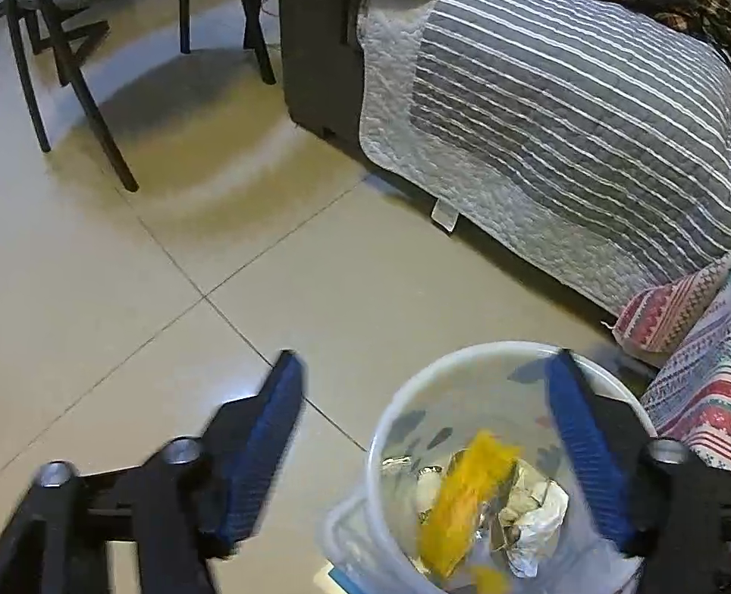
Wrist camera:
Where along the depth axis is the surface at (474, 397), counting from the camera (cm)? 34.1 centimeters or so.
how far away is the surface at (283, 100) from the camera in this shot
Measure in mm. The surface at (283, 100) sits about 1001 millimeters away.
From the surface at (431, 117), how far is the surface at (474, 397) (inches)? My estimate is 16.8 inches.
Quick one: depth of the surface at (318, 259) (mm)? Depth: 741 millimeters.
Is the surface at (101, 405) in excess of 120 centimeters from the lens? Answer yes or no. no
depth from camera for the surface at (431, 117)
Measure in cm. Close to 61.7 centimeters.
